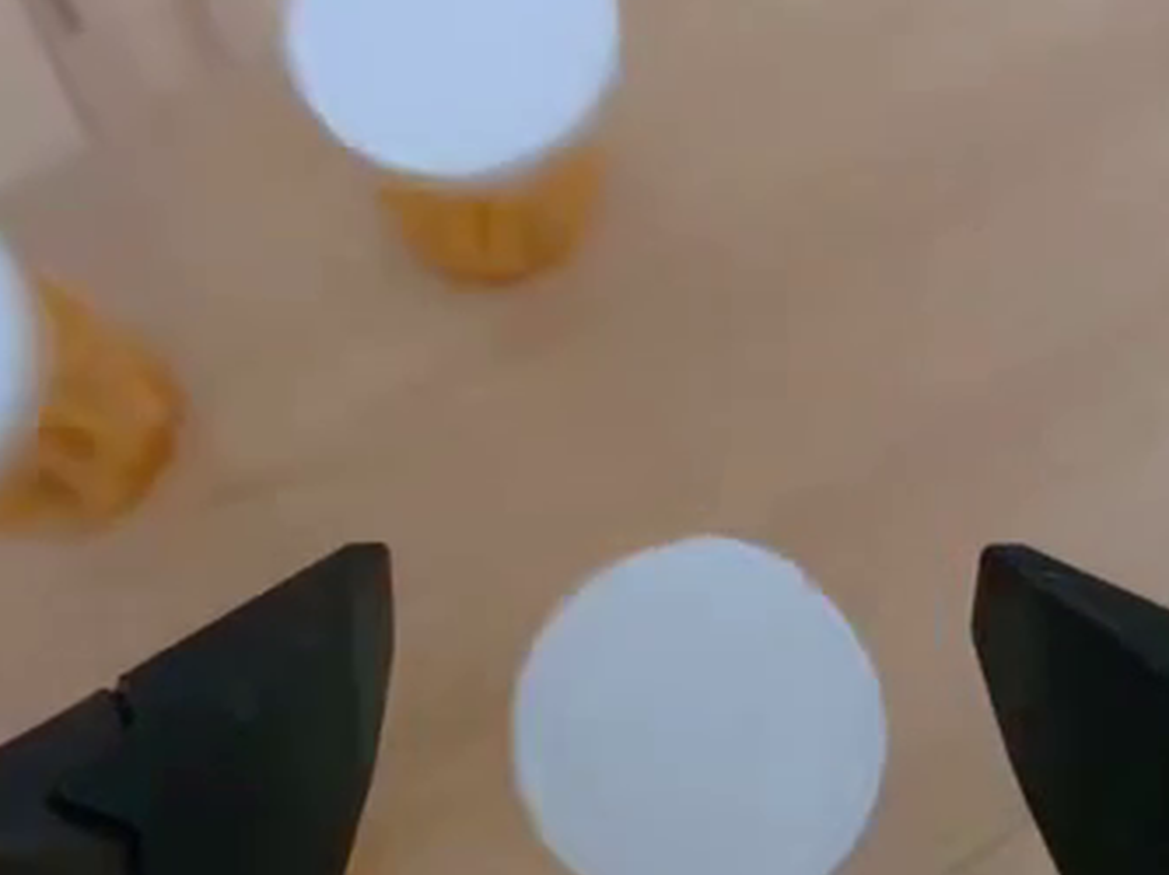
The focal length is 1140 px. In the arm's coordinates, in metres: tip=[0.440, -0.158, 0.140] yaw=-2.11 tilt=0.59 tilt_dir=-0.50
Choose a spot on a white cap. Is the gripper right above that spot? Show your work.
White cap: pixel (694, 698)
Going straight down, the gripper lands at: (682, 602)
Gap right in the image: about 0.002 m
Gap up in the image: about -0.011 m
Image right, in the arm's axes = (cos(yaw), sin(yaw)) = (cos(-2.11), sin(-2.11)) = (-0.513, -0.858)
Image up, in the arm's axes = (-sin(yaw), cos(yaw)) = (0.858, -0.513)
Move = gap right * image right + gap up * image up = 0.002 * (-0.513, -0.858) + (-0.011) * (0.858, -0.513) = (-0.010, 0.004) m
New position = tip + move = (0.440, -0.158) + (-0.010, 0.004) = (0.430, -0.154) m
Distance to move = sqrt((-0.010)^2 + 0.004^2) = 0.011 m
Lined up (within 0.02 m)? 0.011 < 0.02, so yes
